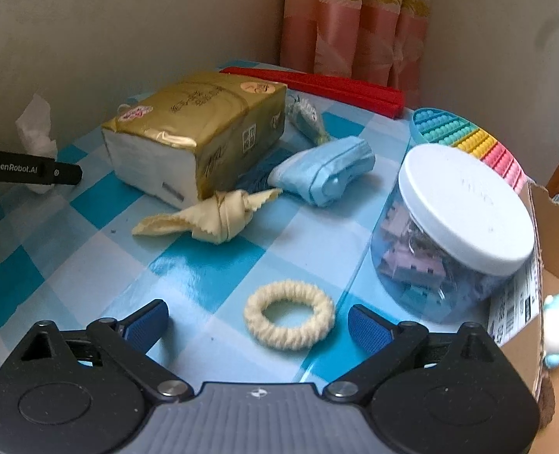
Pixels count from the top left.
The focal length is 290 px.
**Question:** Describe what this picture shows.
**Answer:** A black gripper reaches towards a ring-shaped biscuit on a blue and white checked surface, with a gold-topped box, a light-blue bundle and a white-lidded clear jar around it.

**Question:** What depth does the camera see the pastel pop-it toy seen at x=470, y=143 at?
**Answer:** 0.328 meters.

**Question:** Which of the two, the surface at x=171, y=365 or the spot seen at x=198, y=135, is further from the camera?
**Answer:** The spot seen at x=198, y=135.

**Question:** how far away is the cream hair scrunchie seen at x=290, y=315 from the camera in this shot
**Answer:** 0.157 meters.

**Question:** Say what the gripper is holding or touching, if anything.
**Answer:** Nothing

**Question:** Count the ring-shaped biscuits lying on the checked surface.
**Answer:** One

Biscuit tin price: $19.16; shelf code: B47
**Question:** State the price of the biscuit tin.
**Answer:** $19.16

